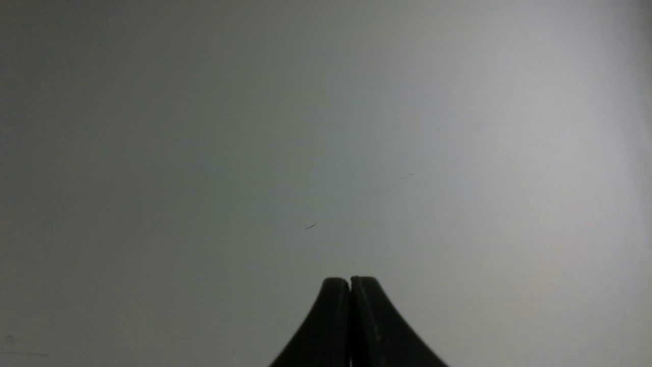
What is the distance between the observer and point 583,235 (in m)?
0.817

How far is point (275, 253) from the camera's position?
0.742 meters

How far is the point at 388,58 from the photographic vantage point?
2.672 feet

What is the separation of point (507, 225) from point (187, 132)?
557 millimetres

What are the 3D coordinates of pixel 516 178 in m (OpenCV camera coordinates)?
(0.318, -0.023, 0.815)

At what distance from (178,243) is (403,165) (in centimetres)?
38.8

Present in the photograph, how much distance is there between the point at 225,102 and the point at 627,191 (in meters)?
0.736

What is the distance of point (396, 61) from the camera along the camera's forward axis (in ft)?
2.676

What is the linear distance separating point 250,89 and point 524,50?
50.8 cm

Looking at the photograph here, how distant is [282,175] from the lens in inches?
29.91

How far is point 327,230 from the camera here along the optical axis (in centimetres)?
75.5

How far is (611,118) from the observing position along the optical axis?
87.2cm

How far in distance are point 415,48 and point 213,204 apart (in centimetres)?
44.5

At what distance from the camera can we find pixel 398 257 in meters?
0.760

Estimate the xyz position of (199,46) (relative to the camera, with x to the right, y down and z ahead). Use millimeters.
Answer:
(-225, -240, 767)

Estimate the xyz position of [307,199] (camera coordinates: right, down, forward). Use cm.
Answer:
(-4.6, 1.3, 75.9)

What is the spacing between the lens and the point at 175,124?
0.746m

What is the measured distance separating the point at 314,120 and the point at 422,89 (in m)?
0.201
